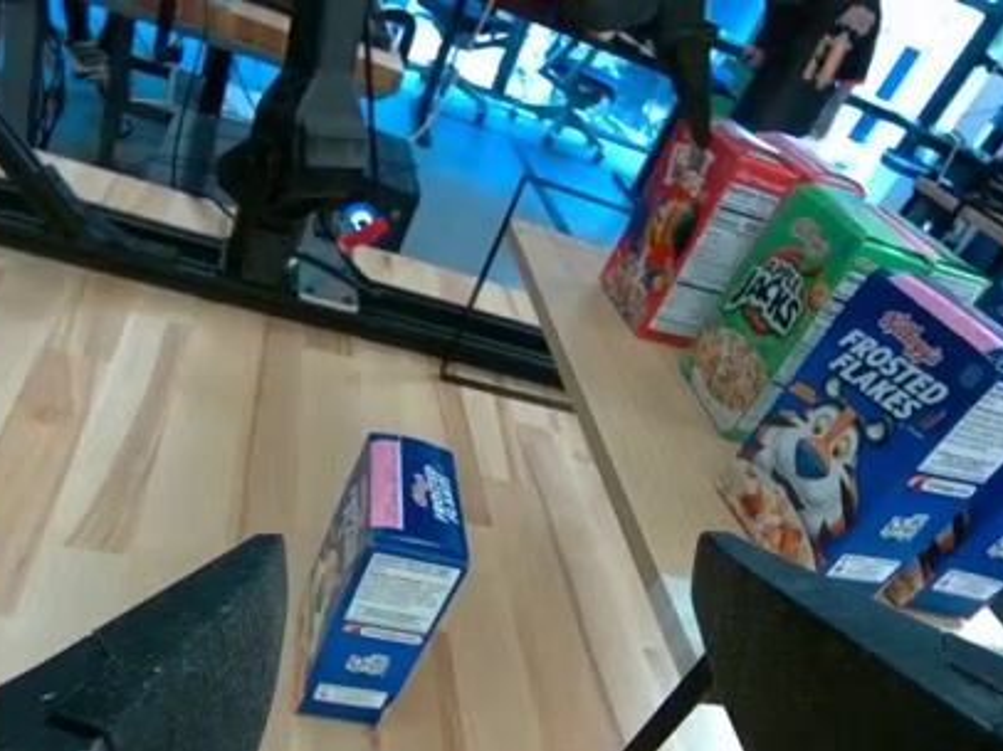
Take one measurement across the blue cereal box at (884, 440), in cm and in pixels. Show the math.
True size ≈ 8.2 cm
Edge pixels: (796, 373), (967, 503)
Size in pixels = √((967 − 796)² + (503 − 373)²) = 215 px
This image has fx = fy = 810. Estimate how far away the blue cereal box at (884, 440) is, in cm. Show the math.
Depth = focal length × true size ÷ size in pixels = 810 × 8.2 ÷ 215 = 30.9 cm
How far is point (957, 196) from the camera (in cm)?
341.6
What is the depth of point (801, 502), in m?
0.33
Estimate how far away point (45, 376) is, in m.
0.50
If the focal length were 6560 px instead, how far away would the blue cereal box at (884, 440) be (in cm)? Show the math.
Depth = focal length × true size ÷ size in pixels = 6560 × 8.2 ÷ 215 = 250.2 cm
